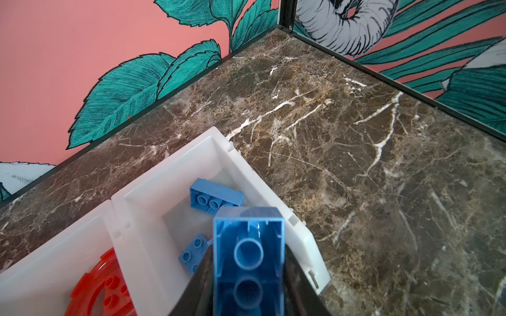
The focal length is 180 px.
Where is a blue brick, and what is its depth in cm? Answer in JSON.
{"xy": [211, 195], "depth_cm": 20.5}
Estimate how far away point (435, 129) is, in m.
0.271
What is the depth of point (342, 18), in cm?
39.2
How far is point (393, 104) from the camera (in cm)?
29.9
